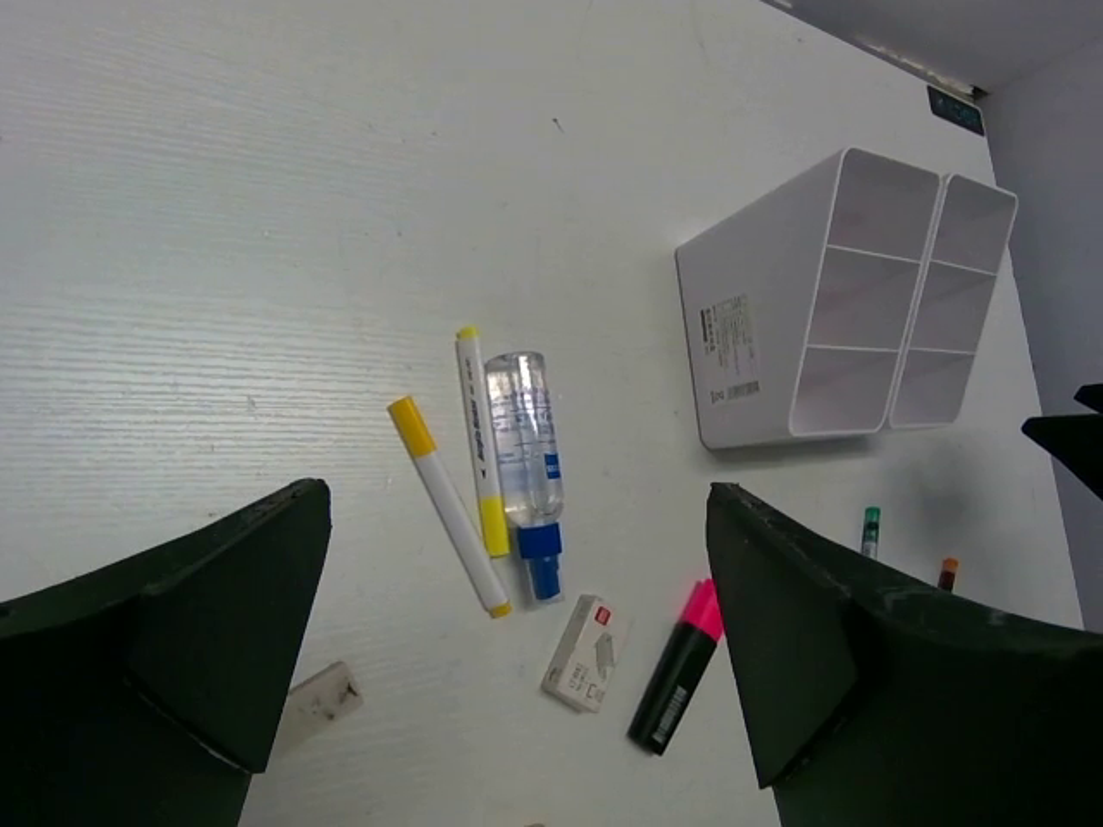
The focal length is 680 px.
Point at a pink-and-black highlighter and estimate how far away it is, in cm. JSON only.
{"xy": [698, 629], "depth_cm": 40.2}
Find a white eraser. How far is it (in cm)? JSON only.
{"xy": [579, 672], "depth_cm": 35.6}
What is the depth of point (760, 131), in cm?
53.7
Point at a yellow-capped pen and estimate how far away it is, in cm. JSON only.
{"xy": [473, 378], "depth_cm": 36.2}
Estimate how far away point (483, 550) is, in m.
0.352
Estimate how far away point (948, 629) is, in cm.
6.8
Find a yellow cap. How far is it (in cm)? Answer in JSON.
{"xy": [404, 412], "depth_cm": 34.2}
